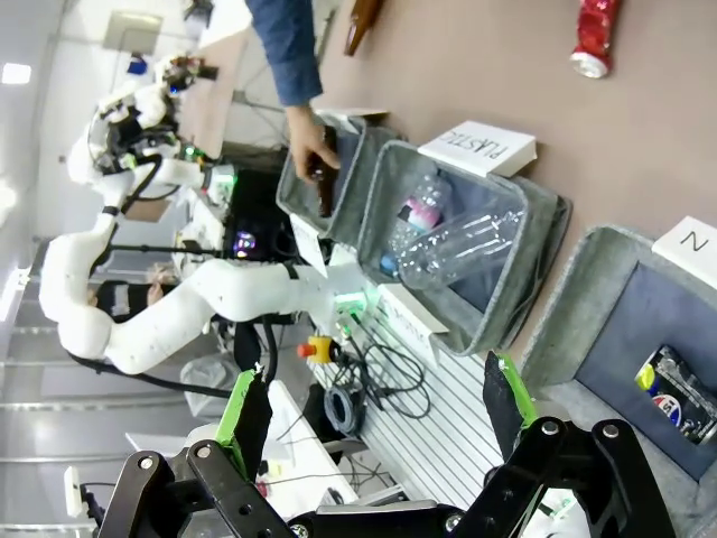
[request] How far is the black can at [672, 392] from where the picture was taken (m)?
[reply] The estimated depth of the black can at [672, 392] from the camera is 0.300 m.
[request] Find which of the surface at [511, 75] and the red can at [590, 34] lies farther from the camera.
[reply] Between the surface at [511, 75] and the red can at [590, 34], the greater distance from the camera belongs to the surface at [511, 75].
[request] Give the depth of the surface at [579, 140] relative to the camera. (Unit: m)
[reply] The photo places the surface at [579, 140] at a depth of 0.412 m.
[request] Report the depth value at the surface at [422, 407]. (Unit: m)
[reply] The camera sees the surface at [422, 407] at a depth of 0.935 m.
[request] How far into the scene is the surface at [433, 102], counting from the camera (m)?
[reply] The surface at [433, 102] is at a depth of 0.635 m.
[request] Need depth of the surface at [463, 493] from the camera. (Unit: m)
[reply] From the lens, the surface at [463, 493] is about 0.838 m away.
